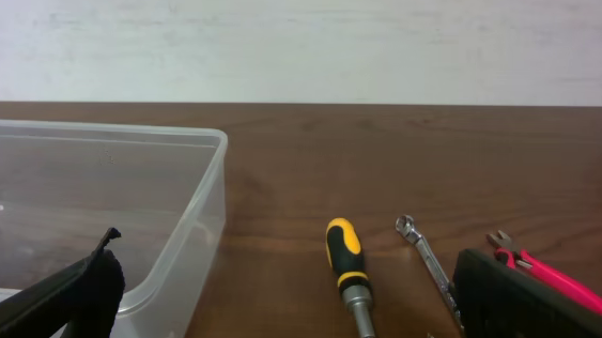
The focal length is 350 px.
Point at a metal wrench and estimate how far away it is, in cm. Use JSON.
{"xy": [405, 227], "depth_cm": 33.9}
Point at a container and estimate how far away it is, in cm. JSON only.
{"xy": [50, 181], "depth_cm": 33.5}
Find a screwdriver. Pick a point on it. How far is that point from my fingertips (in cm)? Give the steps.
Where the fingertips would meet: at (283, 279), depth ~ 9.5 cm
Screwdriver: at (343, 245), depth ~ 28.9 cm
Forward = object depth - fingertip depth = 28.9 - 9.5 = 19.4 cm
Right of the fingertips ~ 4.9 cm
Down from the fingertips ~ 4.3 cm
Straight-line distance = sqrt(forward**2 + right**2 + down**2) = sqrt(19.4**2 + 4.9**2 + 4.3**2) = 20.5 cm
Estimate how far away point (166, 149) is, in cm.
29.2
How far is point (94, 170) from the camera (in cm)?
31.4
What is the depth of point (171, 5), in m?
0.546
